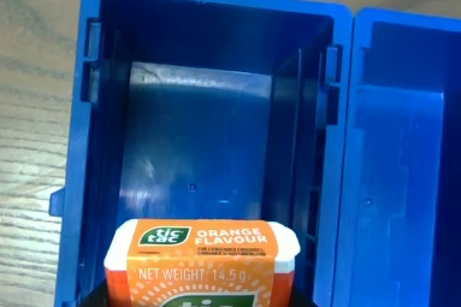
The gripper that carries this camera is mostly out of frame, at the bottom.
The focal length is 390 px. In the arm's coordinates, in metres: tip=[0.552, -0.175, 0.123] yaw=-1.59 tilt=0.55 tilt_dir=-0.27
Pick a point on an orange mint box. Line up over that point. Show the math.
Orange mint box: at (202, 291)
Going straight down, the gripper lands at: (192, 304)
Offset right in the image ≈ 0.000 m
Offset up in the image ≈ 0.009 m
Image right, in the arm's axes = (cos(yaw), sin(yaw)) = (cos(-1.59), sin(-1.59)) = (-0.019, -1.000)
Image up, in the arm's axes = (-sin(yaw), cos(yaw)) = (1.000, -0.019)
Move = offset right × image right + offset up × image up = 0.000 × (-0.019, -1.000) + 0.009 × (1.000, -0.019) = (0.009, 0.000) m
New position = tip + move = (0.552, -0.175) + (0.009, 0.000) = (0.561, -0.175) m
Length of the move = √(0.009² + 0.000²) = 0.009 m
Lined up before moving (within 0.02 m)? 0.009 < 0.02, so yes
